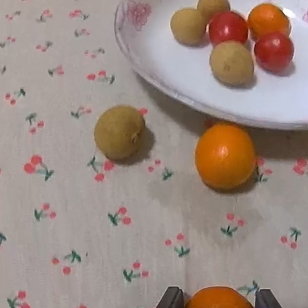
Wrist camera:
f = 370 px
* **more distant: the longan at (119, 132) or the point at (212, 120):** point at (212, 120)
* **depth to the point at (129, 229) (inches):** 7.6
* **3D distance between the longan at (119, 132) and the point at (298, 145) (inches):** 4.6
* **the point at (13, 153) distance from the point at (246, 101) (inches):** 6.0
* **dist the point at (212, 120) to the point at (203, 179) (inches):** 2.1
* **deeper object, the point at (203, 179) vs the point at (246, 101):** point at (246, 101)
